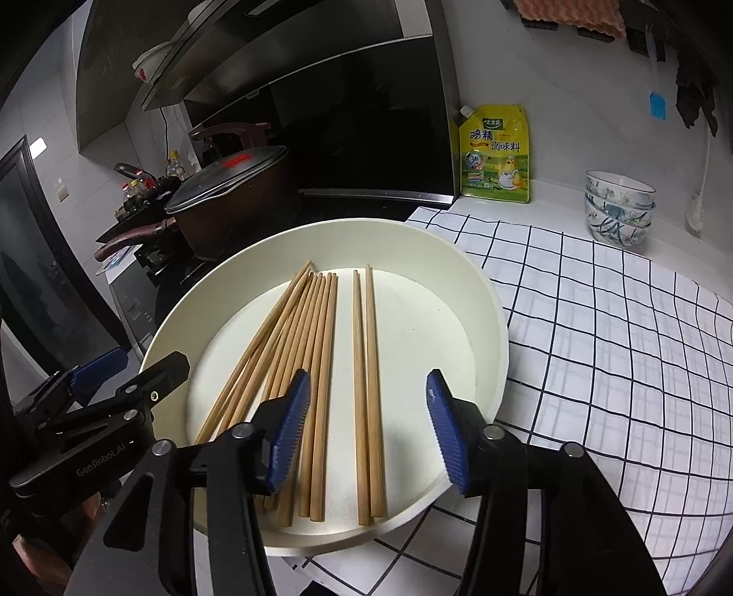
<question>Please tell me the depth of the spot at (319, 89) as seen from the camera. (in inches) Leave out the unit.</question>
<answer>16.0</answer>
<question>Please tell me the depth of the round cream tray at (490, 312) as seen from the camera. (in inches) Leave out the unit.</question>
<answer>6.5</answer>
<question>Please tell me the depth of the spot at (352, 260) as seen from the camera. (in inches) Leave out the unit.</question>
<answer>11.8</answer>
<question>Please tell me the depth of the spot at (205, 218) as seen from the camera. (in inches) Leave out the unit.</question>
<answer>11.1</answer>
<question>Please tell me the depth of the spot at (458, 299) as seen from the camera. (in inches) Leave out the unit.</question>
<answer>8.7</answer>
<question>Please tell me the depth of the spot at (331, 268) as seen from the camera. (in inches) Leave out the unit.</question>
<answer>12.2</answer>
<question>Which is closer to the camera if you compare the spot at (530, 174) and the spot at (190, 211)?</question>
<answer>spot at (190, 211)</answer>
